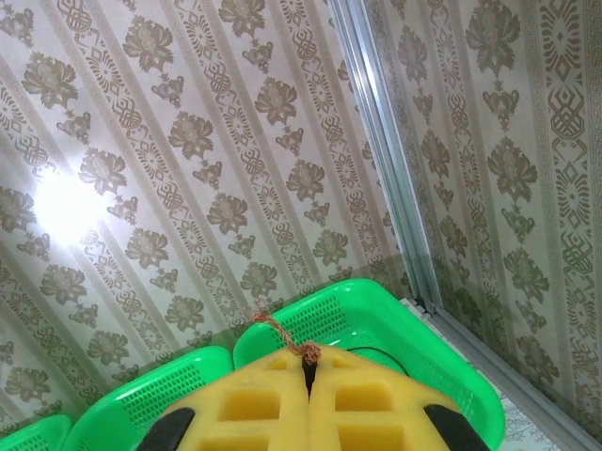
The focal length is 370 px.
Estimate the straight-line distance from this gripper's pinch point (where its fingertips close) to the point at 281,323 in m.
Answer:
0.56

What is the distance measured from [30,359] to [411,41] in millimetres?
751

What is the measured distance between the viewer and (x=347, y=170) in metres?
0.63

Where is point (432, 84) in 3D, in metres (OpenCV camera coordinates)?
(0.159, -0.174, 0.451)

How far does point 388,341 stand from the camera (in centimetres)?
59.9

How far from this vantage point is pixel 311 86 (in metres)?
0.58

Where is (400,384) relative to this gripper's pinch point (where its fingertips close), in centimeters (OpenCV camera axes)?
(1.7, -0.5, -2.3)

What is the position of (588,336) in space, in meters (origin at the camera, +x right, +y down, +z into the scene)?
(0.294, 0.115, 0.375)

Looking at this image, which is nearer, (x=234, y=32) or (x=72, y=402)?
(x=234, y=32)

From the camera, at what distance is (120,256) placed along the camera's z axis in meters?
0.58

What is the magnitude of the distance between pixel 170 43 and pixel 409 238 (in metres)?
0.50

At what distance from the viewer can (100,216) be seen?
560mm

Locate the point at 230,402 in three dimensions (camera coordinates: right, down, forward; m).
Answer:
(-0.014, 0.034, 0.070)

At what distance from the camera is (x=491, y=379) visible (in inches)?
21.93

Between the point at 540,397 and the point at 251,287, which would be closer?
the point at 540,397

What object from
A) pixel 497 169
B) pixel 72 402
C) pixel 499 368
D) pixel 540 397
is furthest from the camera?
pixel 72 402

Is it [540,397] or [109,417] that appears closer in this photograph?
[540,397]

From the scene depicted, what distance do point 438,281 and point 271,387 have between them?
2.210ft

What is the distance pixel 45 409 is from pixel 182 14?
68.4 centimetres

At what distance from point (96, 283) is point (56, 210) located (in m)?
0.13

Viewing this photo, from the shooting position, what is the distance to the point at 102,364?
0.63 m

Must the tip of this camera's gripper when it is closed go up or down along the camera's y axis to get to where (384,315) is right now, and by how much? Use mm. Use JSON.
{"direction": "down", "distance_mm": 109}

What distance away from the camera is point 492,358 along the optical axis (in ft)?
1.89

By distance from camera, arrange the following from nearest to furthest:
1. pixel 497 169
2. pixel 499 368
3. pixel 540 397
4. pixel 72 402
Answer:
pixel 497 169 → pixel 540 397 → pixel 499 368 → pixel 72 402

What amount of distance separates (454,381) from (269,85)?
47.8 cm

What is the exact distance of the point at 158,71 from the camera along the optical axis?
0.52 meters

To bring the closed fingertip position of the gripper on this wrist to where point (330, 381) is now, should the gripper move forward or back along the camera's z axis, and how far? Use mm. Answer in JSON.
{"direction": "back", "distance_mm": 21}
